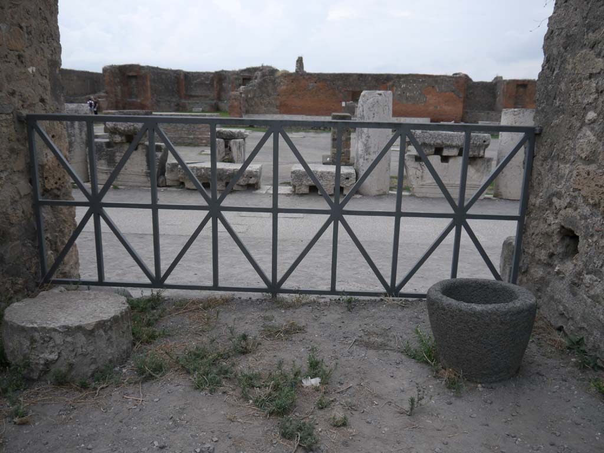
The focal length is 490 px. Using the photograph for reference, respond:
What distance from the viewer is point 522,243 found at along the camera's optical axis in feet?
11.8

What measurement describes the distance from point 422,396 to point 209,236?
12.8ft

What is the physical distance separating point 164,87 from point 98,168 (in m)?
19.7

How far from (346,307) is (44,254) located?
7.60ft

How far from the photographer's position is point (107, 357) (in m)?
2.81

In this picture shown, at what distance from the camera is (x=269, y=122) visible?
11.8 ft

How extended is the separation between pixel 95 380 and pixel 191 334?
2.38 ft

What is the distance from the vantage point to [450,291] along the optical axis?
121 inches

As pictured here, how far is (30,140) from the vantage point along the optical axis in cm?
347

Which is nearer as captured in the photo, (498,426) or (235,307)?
(498,426)

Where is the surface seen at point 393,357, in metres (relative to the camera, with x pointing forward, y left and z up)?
(3.04, -0.57, -0.82)

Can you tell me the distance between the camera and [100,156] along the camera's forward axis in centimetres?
927

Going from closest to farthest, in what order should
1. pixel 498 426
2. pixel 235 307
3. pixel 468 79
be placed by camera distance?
pixel 498 426 → pixel 235 307 → pixel 468 79

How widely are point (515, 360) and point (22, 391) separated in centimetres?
270

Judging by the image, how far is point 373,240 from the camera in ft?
19.3

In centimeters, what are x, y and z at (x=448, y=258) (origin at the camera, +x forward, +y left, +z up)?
(532, -160, -35)

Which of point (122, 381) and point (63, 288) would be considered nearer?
point (122, 381)

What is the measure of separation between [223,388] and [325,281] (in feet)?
6.42

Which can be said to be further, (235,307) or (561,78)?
(235,307)

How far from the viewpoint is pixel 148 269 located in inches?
148

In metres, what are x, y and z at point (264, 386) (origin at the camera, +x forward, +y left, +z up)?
(2.67, 0.21, -0.88)

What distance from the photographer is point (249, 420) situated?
2416mm

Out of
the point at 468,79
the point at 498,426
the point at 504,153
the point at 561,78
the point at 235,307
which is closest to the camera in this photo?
the point at 498,426
